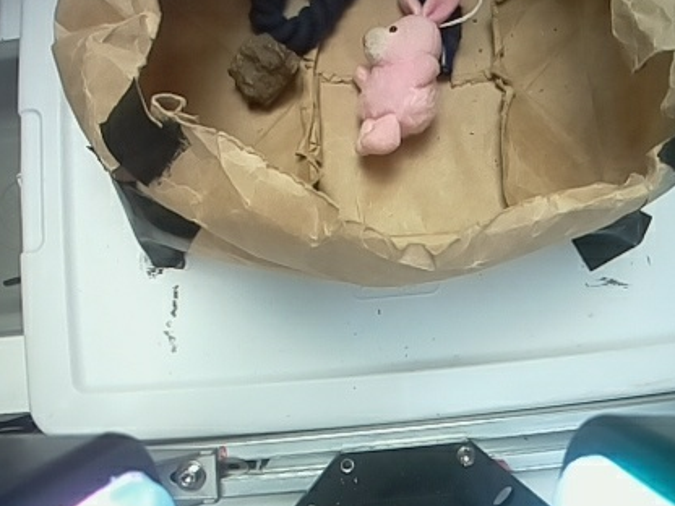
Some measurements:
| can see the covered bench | no |
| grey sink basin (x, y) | not in this picture |
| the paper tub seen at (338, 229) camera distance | 161 millimetres |
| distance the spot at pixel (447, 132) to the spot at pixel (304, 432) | 181 millimetres |
